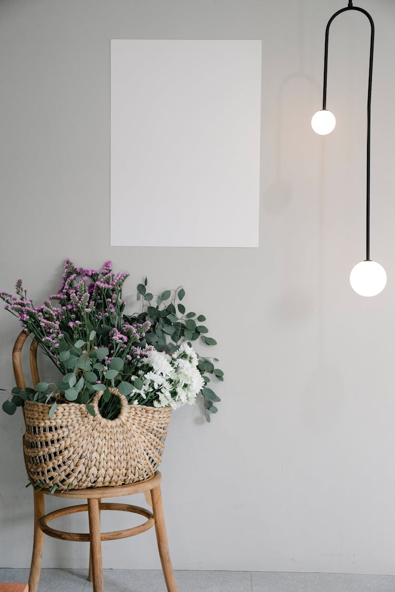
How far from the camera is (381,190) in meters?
2.01

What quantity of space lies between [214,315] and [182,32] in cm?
110

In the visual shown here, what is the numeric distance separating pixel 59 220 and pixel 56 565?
1352 mm

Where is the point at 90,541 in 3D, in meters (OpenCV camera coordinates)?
(-0.34, 0.77, 1.64)

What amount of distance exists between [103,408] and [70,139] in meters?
1.05

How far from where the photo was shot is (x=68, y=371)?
1725mm

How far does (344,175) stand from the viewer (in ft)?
6.63

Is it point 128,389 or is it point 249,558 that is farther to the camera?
point 249,558

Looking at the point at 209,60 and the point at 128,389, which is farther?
the point at 209,60

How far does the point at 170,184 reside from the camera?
2.03 metres

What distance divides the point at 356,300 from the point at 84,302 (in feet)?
3.40

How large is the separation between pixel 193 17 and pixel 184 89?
0.28 meters

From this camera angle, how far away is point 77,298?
70.6 inches

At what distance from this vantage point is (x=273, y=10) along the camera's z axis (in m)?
2.01

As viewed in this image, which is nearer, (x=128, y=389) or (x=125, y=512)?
(x=128, y=389)

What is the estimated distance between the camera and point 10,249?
206cm

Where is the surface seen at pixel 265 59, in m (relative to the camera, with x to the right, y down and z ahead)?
(0.26, -0.91, 2.01)

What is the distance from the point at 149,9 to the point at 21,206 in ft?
2.99

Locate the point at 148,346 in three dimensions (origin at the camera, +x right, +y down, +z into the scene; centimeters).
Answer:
(-17, 18, 183)

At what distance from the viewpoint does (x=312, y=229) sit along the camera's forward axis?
2.03 metres

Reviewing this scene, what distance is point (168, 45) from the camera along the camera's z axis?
6.60 feet
